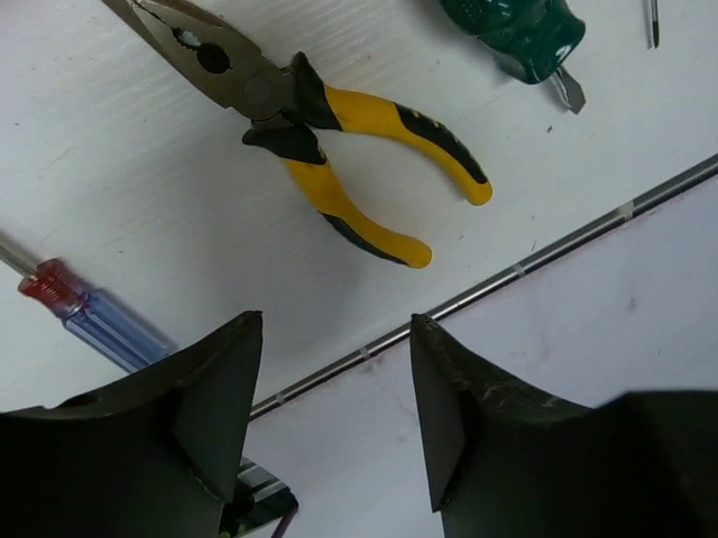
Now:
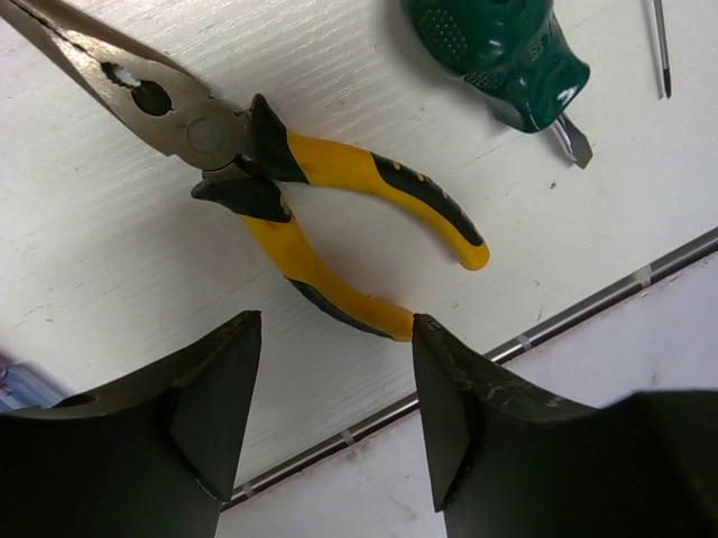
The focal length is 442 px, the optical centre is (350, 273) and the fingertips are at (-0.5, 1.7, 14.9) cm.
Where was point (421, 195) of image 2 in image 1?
[436, 140]
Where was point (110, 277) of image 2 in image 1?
[170, 213]
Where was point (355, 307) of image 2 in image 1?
[376, 237]
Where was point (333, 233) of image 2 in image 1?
[359, 172]
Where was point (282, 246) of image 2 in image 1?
[316, 184]
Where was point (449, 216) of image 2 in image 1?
[459, 158]
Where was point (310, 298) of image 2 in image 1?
[338, 229]
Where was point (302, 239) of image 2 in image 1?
[333, 178]
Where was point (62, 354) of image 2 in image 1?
[130, 281]
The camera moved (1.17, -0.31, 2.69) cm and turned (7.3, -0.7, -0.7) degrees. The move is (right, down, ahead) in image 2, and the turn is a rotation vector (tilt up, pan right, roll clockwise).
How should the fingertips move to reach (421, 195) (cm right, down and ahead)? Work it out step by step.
In image 1: (436, 140)
Lens distortion: small
Without the rotation = (436, 140) rotated by (-7.3, 0.7, 0.7) degrees = (440, 200)
Shift in x = 440 − 421 = 19 px
Pixels from centre = 440 − 350 = 90 px
Depth = (focal length × move right − pixels from centre × move ahead) / shift = (442 × 1.17 − 90 × 2.69) / 19 = (517.14 − 242.1) / 19 = 275.04 / 19 = 14.5 cm
Right of the camera = (x − centre x) × depth / focal length = (421 − 350) × 14.5 / 442 = 2.3 cm
Down from the camera = (y − centre y) × depth / focal length = (195 − 273) × 14.5 / 442 = -2.6 cm
Offset = (right, down, depth) − fingertips = (2.3, -2.6, 14.5) − (-0.5, 1.7, 14.9) = (2.8, -4.3, -0.4) cm
Between the fingers? no
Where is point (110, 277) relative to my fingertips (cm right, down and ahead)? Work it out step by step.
In image 1: (170, 213)
Lens distortion: small
Without the rotation = (170, 213) rotated by (-7.3, 0.7, 0.7) degrees = (178, 268)
Shift in x = 178 − 110 = 68 px
Pixels from centre = 178 − 350 = -172 px
Depth = (focal length × move right − pixels from centre × move ahead) / shift = (442 × 1.17 − (-172) × 2.69) / 68 = (517.14 − (-462.68)) / 68 = 979.82 / 68 = 14.4 cm
Right of the camera = (x − centre x) × depth / focal length = (110 − 350) × 14.4 / 442 = -7.8 cm
Down from the camera = (y − centre y) × depth / focal length = (277 − 273) × 14.4 / 442 = 0.1 cm
Offset = (right, down, depth) − fingertips = (-7.8, 0.1, 14.4) − (-0.5, 1.7, 14.9) = (-7.3, -1.6, -0.5) cm
Between the fingers? no
